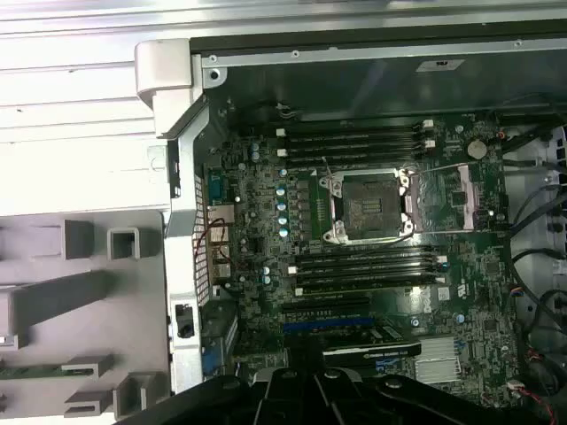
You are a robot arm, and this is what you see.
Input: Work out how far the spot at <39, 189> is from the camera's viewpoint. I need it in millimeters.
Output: 371 millimetres
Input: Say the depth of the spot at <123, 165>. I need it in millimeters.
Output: 375 millimetres
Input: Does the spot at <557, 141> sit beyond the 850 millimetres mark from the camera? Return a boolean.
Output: false
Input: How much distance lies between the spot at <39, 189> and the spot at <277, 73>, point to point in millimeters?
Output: 301 millimetres
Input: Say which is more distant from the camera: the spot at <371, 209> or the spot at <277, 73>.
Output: the spot at <371, 209>
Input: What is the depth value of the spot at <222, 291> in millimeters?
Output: 343 millimetres
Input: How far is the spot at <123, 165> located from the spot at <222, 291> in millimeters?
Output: 174 millimetres
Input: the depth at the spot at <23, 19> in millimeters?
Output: 378 millimetres
